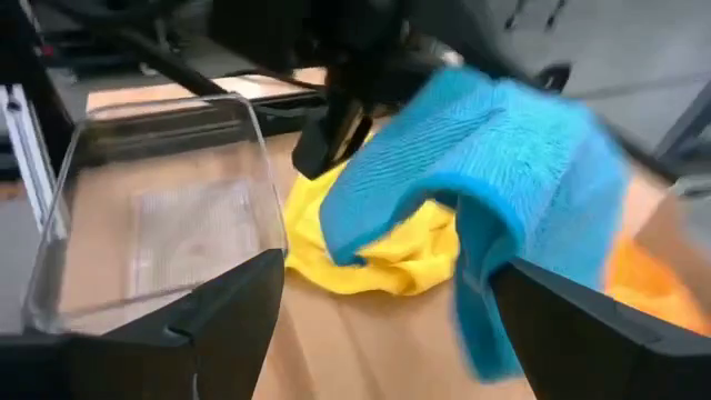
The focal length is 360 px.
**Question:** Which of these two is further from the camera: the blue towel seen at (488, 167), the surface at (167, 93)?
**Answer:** the surface at (167, 93)

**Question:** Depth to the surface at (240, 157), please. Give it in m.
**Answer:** 0.462 metres

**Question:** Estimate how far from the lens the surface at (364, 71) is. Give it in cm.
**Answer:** 16.7 centimetres

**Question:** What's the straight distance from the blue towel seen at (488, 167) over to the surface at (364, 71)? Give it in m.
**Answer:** 0.086 metres

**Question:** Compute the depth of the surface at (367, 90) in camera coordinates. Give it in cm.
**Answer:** 17.0 centimetres

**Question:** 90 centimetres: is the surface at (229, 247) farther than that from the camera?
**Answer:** nope

